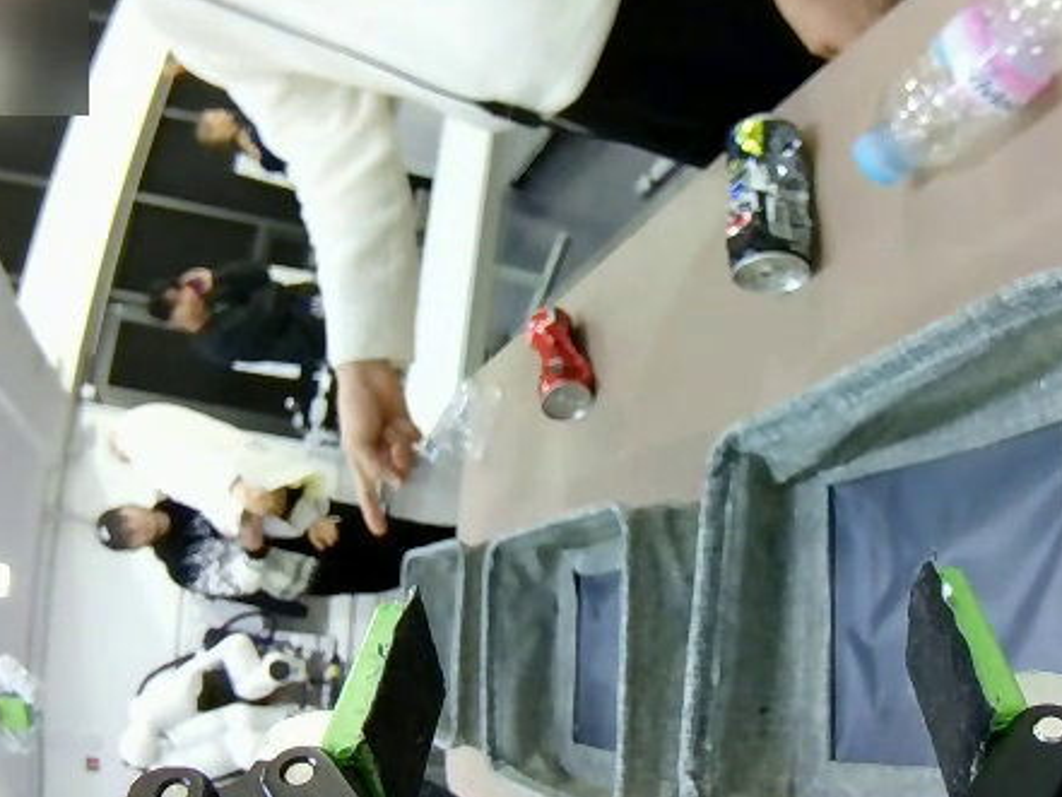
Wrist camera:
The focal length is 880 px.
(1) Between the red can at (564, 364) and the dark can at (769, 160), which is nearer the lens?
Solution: The dark can
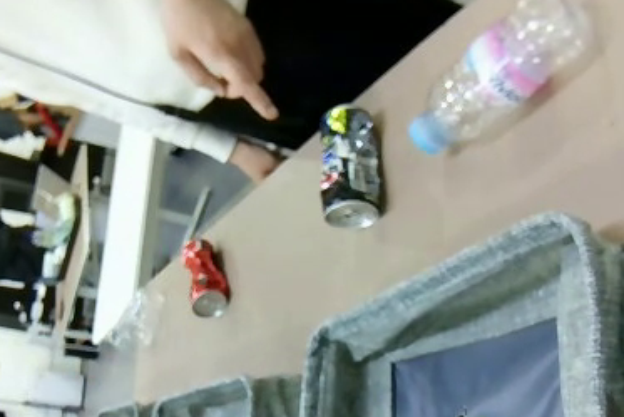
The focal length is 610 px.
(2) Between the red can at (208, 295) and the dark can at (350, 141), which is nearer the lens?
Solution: The dark can
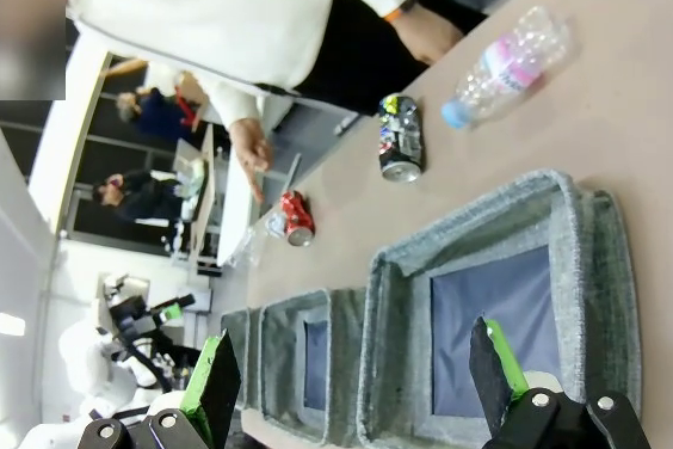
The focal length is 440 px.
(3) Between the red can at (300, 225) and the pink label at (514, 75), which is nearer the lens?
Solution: The pink label
